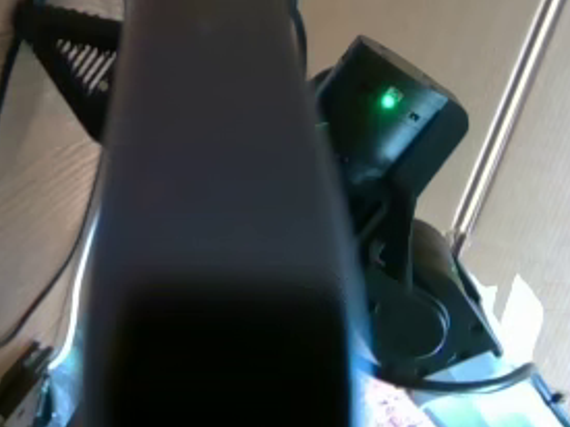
Find how much deeper pixel (568, 195) is than pixel (428, 399) in this image. Roughly is fine. Spell it out. sixty centimetres
Say which is more distant from the camera: pixel (396, 197) or pixel (554, 293). pixel (554, 293)
Straight-line distance, pixel (568, 195) to pixel (42, 193)? Roughly is fine. Spell it out. seventy-three centimetres
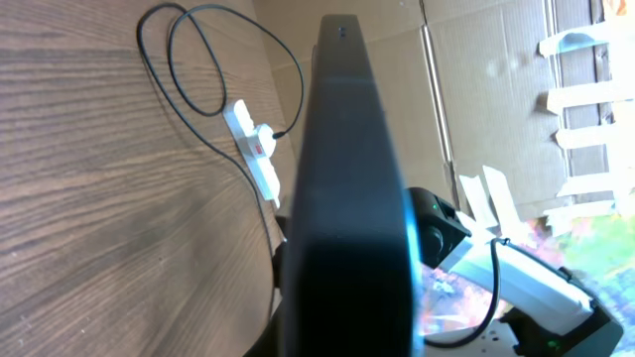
Find how much deeper pixel (291, 25) is than pixel (48, 63) in this image. Roughly is fine. Spell it out. sixty-four centimetres
Say which is more distant from the camera: pixel (557, 166) or pixel (224, 192). pixel (557, 166)
Straight-line distance, pixel (153, 37) to pixel (224, 192)? Roughly is fine. Spell it out. twenty-three centimetres
